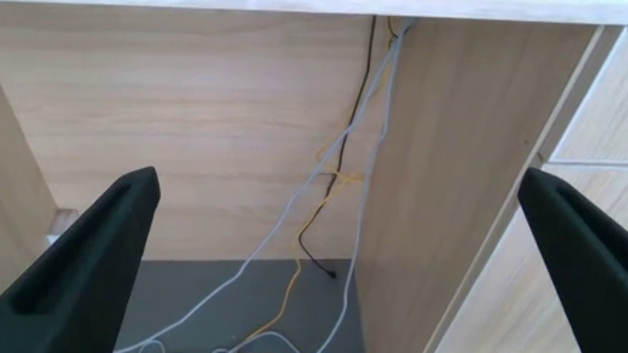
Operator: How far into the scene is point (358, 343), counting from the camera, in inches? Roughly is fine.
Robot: About 46 inches.
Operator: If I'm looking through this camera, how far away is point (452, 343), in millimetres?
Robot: About 662 millimetres.
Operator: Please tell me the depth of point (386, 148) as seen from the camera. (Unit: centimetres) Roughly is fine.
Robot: About 96 centimetres.
